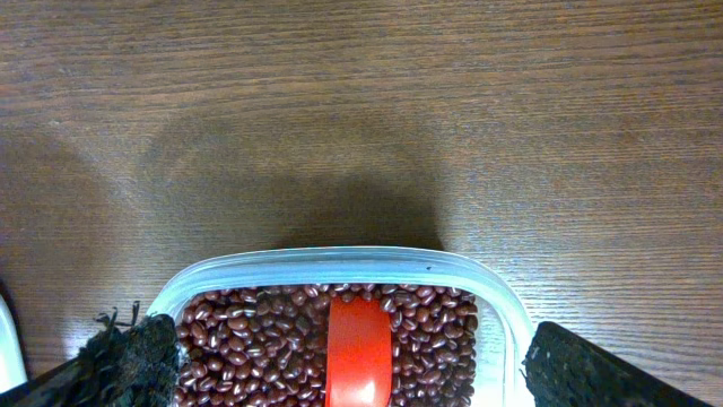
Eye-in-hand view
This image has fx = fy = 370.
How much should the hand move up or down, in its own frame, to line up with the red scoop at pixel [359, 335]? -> down: 4.9 cm
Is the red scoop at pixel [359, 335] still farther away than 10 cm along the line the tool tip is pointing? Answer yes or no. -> no
